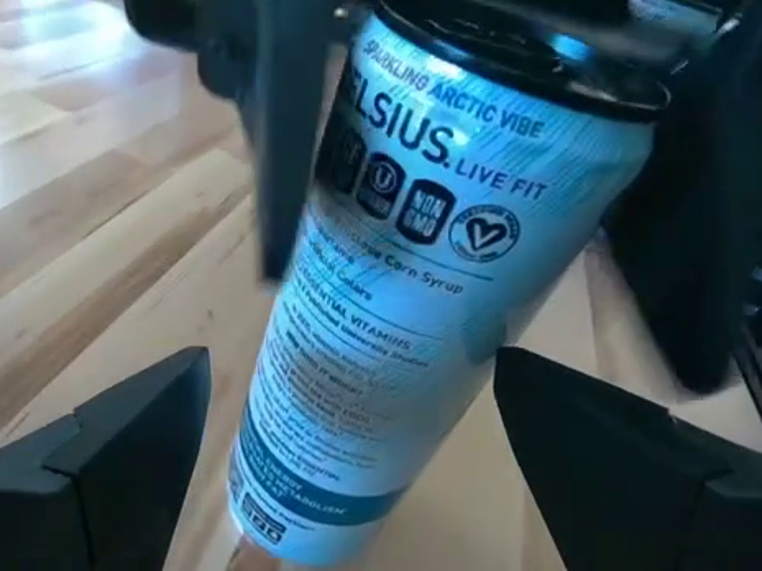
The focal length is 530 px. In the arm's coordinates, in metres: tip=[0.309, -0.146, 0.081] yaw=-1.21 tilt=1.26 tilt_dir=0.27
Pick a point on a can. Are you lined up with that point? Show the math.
Can: at (485, 145)
Spot straight below the gripper: (361, 372)
Offset right in the picture ≈ 0.001 m
Offset up in the picture ≈ 0.001 m
Picture right, in the arm's axes = (cos(yaw), sin(yaw)) = (cos(-1.21), sin(-1.21)) = (0.353, -0.936)
Picture up, in the arm's axes = (-sin(yaw), cos(yaw)) = (0.936, 0.353)
Move = offset right * picture right + offset up * picture up = 0.001 * (0.353, -0.936) + 0.001 * (0.936, 0.353) = (0.001, -0.001) m
Goal = tip + move = (0.309, -0.146) + (0.001, -0.001) = (0.310, -0.147) m
Distance to move = sqrt(0.001^2 + (-0.001)^2) = 0.001 m
Lined up (within 0.02 m)? 0.001 < 0.02, so yes
